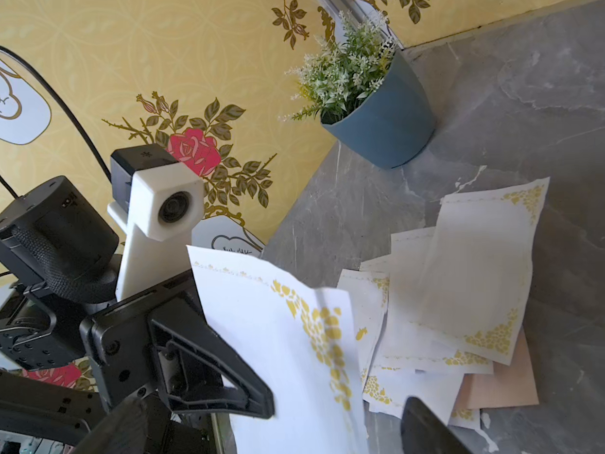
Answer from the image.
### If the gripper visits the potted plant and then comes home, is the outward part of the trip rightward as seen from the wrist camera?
yes

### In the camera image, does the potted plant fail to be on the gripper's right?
no

